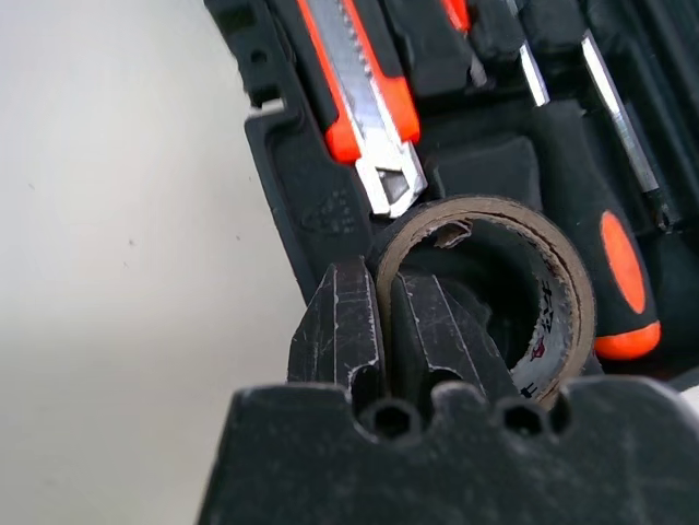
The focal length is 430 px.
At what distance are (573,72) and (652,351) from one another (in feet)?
0.324

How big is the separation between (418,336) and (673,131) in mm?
141

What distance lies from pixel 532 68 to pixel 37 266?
0.175 m

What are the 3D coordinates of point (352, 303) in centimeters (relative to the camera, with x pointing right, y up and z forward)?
(0.1, -0.8, 7.9)

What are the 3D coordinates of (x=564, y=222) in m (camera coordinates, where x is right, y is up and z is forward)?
(0.069, 0.012, 0.136)

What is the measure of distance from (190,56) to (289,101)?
0.051m

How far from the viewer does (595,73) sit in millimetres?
152

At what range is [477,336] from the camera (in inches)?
2.81

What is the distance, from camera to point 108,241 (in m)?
0.138

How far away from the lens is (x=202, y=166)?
0.146m

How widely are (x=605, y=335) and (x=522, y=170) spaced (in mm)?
56

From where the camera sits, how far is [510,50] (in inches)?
5.76

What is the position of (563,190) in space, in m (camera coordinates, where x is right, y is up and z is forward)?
(0.070, 0.022, 0.138)

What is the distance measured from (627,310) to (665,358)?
0.84 inches

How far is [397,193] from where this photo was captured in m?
0.129

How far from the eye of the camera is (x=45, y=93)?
14.4 centimetres

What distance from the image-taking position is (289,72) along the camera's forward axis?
0.131m

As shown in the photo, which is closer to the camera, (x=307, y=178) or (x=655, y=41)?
(x=307, y=178)

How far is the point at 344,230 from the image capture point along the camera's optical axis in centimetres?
12.5
